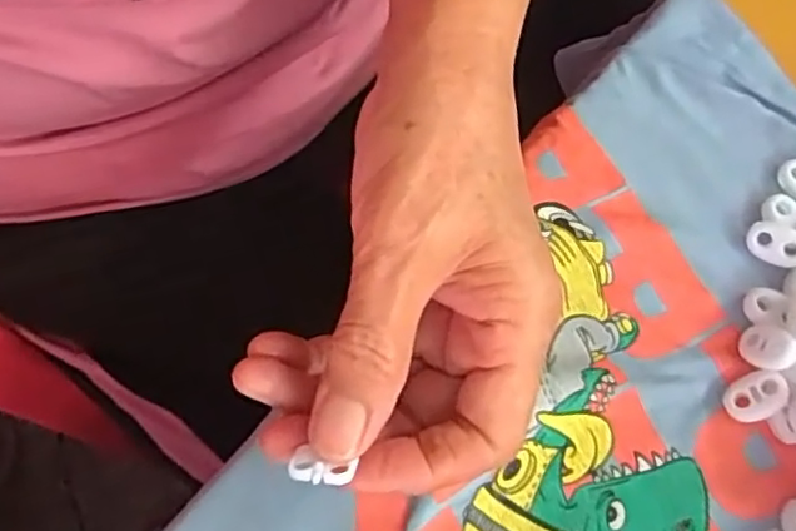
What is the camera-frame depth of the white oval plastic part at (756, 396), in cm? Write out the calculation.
Opposite edges: (723, 396), (789, 396)
True size across the line of sight ≈ 2.3 cm
Size in the image = 789 − 723 = 66 px
Focal length ≈ 760 px
Depth = focal length × true size / size in the image = 760 × 2.3 / 66 = 26.5 cm
